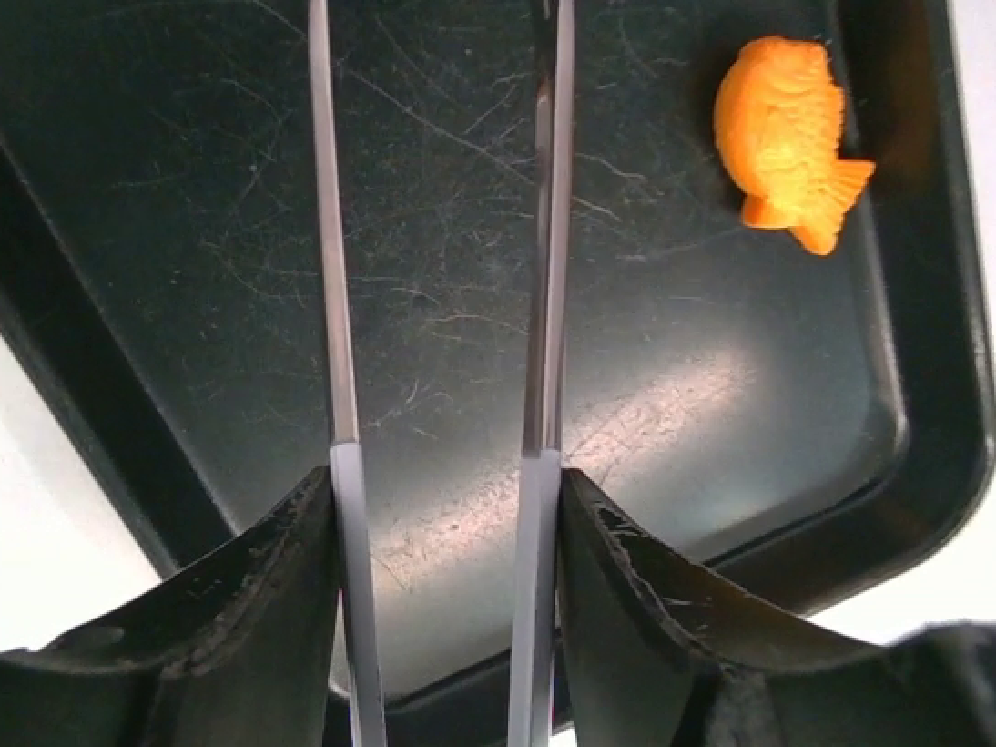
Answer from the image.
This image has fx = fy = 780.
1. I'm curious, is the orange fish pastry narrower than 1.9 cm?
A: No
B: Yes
A
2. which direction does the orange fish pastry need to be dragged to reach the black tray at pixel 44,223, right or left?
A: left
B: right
A
